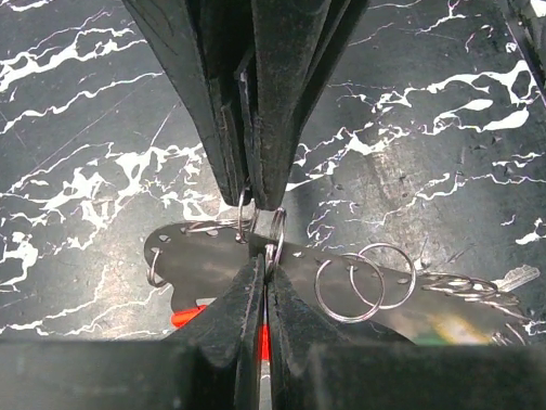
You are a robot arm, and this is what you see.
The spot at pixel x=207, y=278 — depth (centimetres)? 23cm
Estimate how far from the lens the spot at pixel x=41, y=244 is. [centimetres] 25cm
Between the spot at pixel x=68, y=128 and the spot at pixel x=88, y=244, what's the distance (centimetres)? 8cm
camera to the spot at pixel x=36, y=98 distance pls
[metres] 0.28m
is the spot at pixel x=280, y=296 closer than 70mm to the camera no
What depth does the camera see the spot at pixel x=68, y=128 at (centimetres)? 27cm
